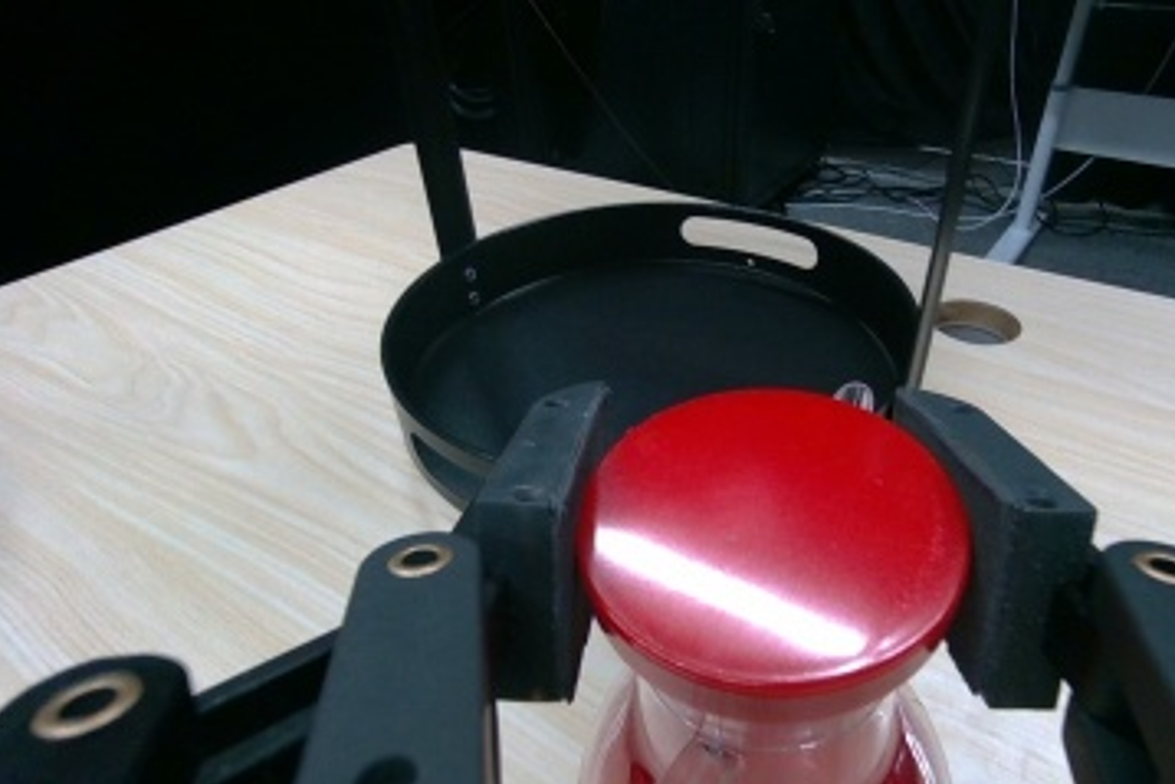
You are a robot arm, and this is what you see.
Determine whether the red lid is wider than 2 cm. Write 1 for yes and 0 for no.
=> 1
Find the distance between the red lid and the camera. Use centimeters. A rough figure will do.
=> 7
